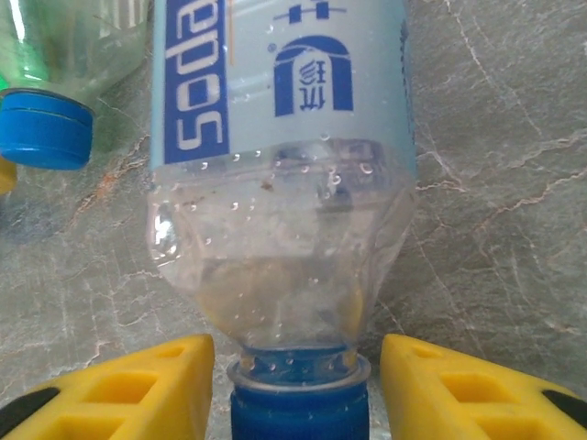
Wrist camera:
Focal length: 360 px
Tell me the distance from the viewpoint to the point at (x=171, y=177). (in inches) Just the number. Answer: 2.8
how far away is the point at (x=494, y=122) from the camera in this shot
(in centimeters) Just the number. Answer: 9.7
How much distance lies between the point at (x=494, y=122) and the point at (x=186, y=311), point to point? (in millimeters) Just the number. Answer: 121
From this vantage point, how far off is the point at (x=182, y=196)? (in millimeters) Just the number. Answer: 70
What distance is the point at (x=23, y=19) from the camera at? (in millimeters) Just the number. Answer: 118
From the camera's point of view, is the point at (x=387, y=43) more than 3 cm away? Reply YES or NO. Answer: YES.
